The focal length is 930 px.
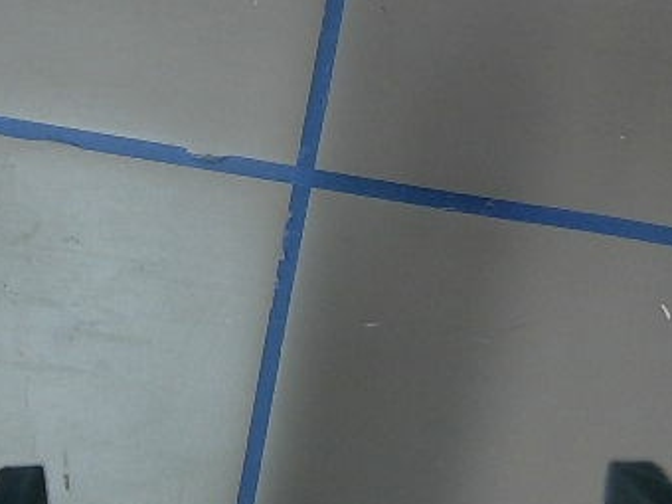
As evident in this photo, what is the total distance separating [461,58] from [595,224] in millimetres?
113

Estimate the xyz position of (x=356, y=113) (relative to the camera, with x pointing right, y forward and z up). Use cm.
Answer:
(1.0, 48.6, 7.2)

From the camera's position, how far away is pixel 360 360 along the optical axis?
50.7 cm

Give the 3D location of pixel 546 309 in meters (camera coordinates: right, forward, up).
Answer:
(0.112, 0.508, -0.031)

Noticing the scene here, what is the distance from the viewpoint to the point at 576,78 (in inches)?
19.26

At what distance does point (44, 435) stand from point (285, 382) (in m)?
0.14

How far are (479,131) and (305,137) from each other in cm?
9.1

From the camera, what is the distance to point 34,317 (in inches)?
19.39

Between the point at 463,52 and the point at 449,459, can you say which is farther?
the point at 449,459

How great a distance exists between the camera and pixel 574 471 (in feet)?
1.72

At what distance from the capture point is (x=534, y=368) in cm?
51.3

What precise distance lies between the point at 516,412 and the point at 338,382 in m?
0.10

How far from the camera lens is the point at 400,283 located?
0.50m

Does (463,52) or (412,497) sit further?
(412,497)

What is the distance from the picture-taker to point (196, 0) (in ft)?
1.55

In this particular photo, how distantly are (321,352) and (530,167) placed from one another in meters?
0.15

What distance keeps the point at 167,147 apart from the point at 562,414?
0.850 feet

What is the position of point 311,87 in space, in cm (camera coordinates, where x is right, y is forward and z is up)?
(-1.3, 48.2, 8.5)

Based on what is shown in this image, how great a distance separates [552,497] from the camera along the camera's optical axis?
0.53m

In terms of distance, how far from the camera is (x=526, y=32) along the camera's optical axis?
0.48 m
